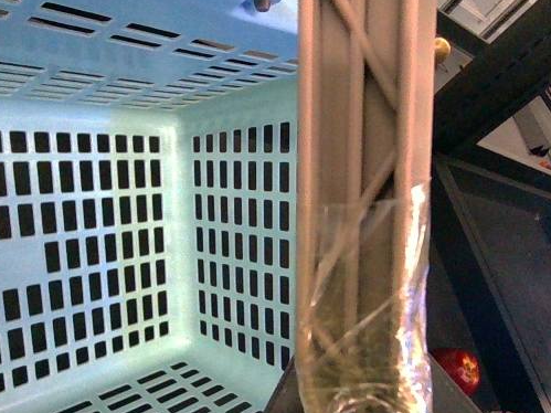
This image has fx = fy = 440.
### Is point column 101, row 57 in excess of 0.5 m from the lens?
No

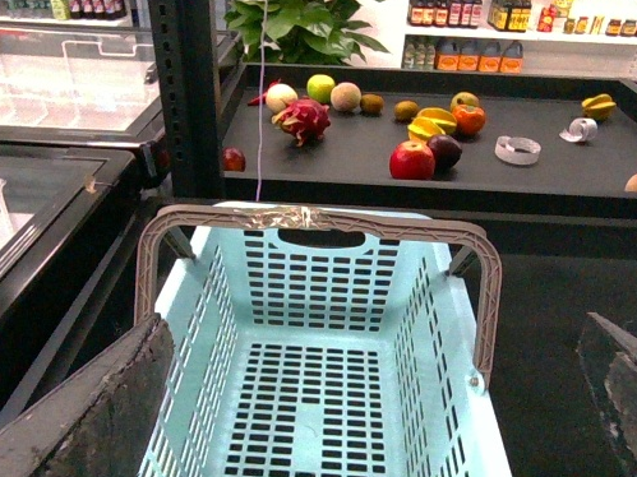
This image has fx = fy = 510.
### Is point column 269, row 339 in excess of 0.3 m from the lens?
Yes

